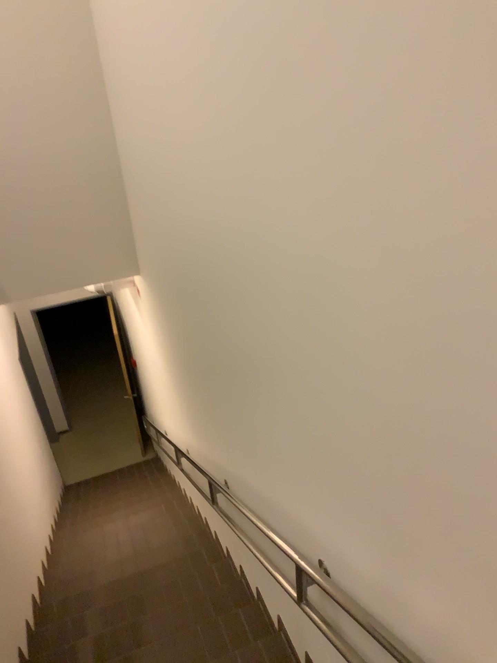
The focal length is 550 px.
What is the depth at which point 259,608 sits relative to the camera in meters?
2.77

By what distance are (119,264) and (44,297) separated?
0.58m

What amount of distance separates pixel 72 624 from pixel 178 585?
0.60m

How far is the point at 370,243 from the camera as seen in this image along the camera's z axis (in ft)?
3.07

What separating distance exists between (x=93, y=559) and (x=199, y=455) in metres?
1.25

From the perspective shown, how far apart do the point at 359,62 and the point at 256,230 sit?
0.67 m

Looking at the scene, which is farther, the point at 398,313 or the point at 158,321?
the point at 158,321

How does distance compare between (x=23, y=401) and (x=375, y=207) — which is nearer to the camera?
(x=375, y=207)

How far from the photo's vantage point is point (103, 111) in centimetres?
337

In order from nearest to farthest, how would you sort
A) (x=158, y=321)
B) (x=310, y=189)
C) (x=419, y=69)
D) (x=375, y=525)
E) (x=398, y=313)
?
(x=419, y=69), (x=398, y=313), (x=310, y=189), (x=375, y=525), (x=158, y=321)

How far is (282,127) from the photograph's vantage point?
1140 mm

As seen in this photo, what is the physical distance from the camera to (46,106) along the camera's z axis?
3.24 m

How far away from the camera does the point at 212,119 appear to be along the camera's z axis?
1569 millimetres

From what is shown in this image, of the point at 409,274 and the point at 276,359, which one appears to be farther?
the point at 276,359

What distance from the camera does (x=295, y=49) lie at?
1004 mm

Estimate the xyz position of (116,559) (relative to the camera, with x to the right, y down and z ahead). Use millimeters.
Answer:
(-903, 1621, 3805)

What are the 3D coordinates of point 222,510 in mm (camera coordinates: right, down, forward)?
(-136, 1017, 3018)

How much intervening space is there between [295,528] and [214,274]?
912 millimetres

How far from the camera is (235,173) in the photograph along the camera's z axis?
1498 millimetres

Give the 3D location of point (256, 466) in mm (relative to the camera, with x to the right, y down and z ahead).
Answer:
(34, 539, 2098)

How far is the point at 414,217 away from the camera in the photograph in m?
0.80

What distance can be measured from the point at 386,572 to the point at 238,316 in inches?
35.9

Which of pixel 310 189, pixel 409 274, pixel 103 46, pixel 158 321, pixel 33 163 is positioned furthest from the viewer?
pixel 158 321
